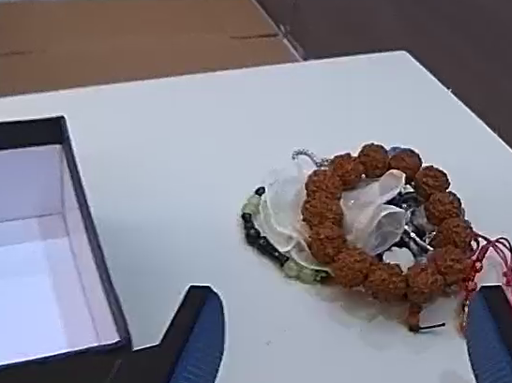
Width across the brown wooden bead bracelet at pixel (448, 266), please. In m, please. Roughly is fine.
Approx. 0.09 metres.

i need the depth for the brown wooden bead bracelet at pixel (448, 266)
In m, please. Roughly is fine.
Approx. 0.26 metres.

